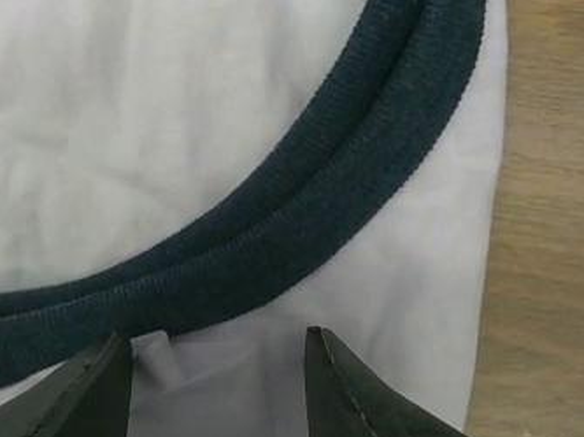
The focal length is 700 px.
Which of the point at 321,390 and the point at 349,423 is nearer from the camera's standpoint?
the point at 349,423

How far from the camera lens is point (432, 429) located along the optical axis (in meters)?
0.090

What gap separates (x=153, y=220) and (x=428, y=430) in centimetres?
8.4

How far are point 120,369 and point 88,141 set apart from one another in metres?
0.051

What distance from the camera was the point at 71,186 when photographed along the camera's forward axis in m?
0.153

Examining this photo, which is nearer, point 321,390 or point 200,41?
point 321,390

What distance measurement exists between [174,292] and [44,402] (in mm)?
50

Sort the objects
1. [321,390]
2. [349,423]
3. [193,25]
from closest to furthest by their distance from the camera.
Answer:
1. [349,423]
2. [321,390]
3. [193,25]

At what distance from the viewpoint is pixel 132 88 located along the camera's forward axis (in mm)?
150

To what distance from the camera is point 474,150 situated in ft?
0.470

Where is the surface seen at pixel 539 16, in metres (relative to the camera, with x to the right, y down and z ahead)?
(0.050, -0.041, 0.146)

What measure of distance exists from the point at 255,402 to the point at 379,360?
0.029 m

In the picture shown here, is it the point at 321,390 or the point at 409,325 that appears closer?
the point at 321,390

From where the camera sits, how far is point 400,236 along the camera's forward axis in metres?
0.146

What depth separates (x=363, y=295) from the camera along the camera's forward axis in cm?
14.9

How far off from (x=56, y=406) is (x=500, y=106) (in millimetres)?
102

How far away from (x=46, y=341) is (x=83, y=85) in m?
0.056

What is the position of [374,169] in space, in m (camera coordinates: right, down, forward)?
(0.016, -0.010, 0.140)

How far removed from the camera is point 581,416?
0.515 feet

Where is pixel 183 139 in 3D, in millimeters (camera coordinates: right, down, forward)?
(-24, -17, 150)

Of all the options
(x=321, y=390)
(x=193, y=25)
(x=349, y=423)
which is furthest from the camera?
(x=193, y=25)

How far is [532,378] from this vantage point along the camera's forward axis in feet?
0.514

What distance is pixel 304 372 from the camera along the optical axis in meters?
0.151
